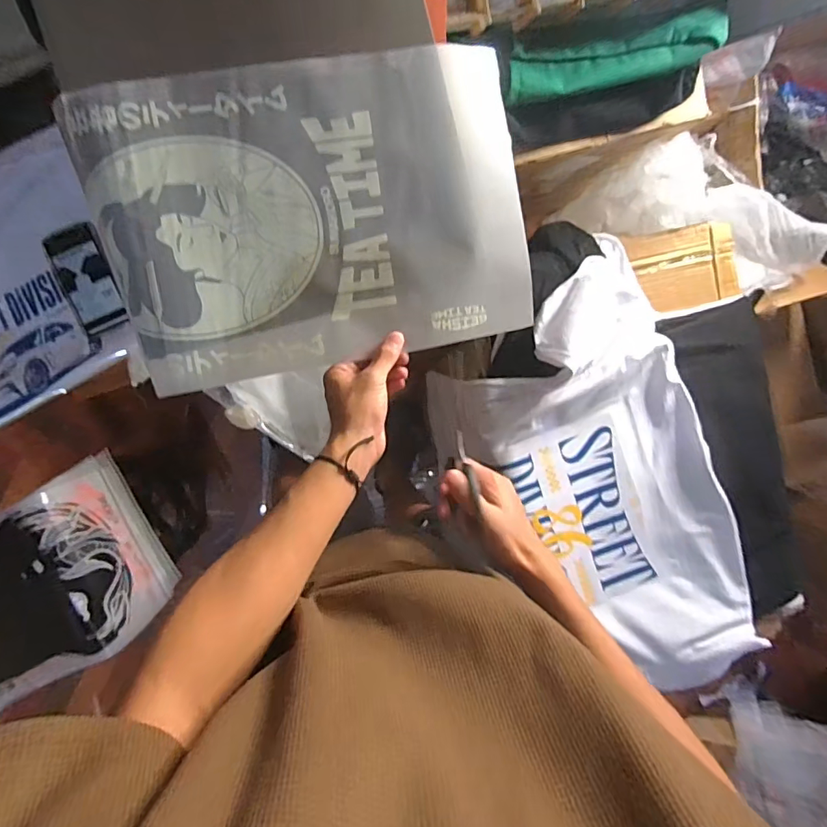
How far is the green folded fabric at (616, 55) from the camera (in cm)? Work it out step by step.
Endpoints: (502, 79), (728, 34)
Actual span: about 33.5 cm
Span in the image = sqrt((728 - 502)^2 + (79 - 34)^2) = 230 px
Focal length: about 480 px
Depth = focal length * actual span / span in the image = 480 * 33.5 / 230 = 69.9 cm
